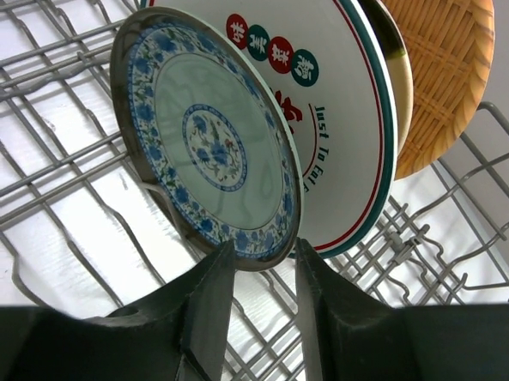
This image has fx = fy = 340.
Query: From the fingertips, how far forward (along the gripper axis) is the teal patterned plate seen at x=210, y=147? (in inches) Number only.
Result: 2.8
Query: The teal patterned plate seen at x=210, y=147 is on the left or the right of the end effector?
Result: left
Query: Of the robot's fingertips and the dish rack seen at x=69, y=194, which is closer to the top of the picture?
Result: The dish rack seen at x=69, y=194
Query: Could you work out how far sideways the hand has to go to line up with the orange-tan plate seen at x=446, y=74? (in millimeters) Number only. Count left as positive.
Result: -103
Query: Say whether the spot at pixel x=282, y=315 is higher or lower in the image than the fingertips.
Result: Lower
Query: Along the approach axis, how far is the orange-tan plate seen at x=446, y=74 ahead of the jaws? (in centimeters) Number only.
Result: 9.9
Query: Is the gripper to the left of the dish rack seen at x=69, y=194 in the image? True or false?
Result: False
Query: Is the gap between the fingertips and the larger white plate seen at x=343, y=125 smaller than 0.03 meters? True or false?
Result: False
